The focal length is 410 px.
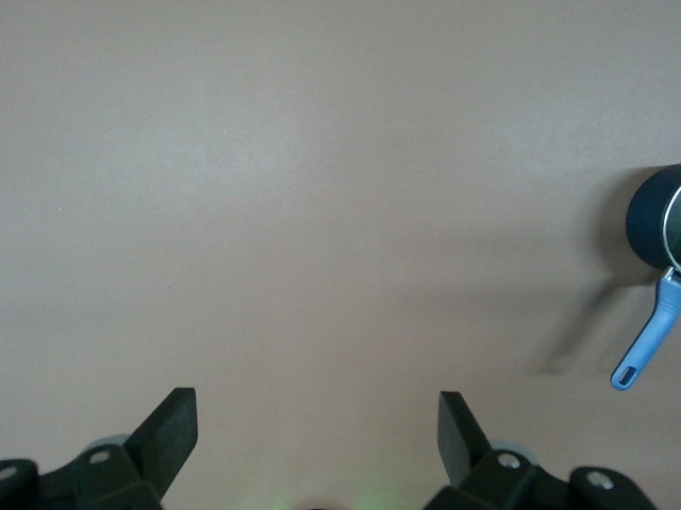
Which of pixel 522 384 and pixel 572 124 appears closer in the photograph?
pixel 572 124

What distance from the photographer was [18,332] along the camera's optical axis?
671 mm

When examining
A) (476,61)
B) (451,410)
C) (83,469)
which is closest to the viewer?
(83,469)

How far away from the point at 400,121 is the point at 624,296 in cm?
43.7

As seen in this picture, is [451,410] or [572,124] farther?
[572,124]

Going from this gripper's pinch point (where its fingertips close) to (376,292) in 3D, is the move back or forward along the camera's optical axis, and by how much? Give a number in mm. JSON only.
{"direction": "forward", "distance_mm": 478}

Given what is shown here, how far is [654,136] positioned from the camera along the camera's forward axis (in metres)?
0.591

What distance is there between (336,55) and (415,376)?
50.2cm

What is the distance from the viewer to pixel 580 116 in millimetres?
589

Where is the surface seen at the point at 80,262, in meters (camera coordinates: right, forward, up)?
(-0.417, 0.648, -0.005)

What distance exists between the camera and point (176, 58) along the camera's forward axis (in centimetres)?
59.3

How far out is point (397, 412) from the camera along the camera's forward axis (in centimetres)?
67.5

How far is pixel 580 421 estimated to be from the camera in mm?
668

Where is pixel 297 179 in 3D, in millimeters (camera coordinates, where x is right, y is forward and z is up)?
(-69, 616, 120)

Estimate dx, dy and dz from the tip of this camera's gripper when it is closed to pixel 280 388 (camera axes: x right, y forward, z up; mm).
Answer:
(-93, 509, -149)

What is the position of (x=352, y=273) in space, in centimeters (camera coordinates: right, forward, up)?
(1.4, 63.8, -2.2)

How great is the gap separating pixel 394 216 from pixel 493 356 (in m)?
0.275

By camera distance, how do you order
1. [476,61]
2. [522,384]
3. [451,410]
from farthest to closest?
[522,384]
[476,61]
[451,410]

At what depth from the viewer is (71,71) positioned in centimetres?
60.0

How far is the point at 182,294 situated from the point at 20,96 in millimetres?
376

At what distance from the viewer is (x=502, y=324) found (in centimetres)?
64.4

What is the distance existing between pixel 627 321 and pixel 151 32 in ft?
2.741

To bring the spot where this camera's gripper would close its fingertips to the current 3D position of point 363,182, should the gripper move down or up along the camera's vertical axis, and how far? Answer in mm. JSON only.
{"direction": "up", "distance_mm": 177}

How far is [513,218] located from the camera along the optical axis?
61.6cm

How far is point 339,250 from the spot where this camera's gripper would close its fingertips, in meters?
0.474

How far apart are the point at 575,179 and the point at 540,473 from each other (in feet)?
1.977

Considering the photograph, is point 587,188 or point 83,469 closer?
point 83,469
